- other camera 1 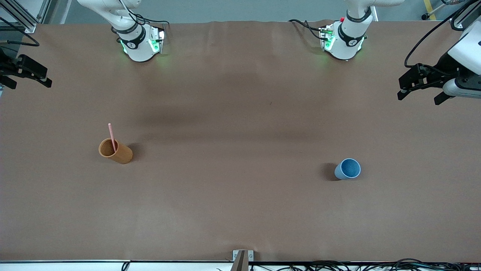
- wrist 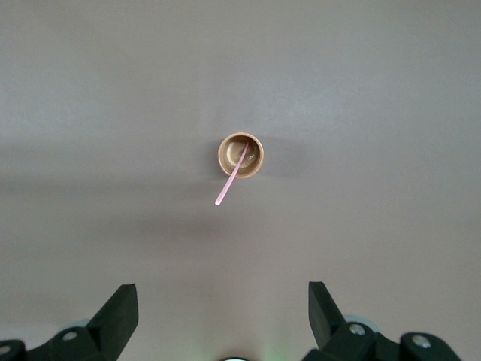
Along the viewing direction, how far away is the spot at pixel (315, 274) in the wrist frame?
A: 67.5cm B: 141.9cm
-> A
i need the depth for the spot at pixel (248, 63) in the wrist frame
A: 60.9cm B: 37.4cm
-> A
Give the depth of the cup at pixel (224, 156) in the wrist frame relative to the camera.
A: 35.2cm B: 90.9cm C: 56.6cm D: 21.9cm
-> C
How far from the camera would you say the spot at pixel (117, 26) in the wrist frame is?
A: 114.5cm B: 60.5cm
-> B
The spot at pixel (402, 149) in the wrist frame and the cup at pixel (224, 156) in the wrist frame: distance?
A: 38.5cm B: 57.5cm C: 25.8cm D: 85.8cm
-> A
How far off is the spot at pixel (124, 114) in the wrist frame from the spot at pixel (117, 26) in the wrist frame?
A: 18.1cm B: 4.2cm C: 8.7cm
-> A
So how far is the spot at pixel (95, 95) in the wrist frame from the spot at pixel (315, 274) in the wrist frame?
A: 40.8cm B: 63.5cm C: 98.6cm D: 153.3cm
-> B
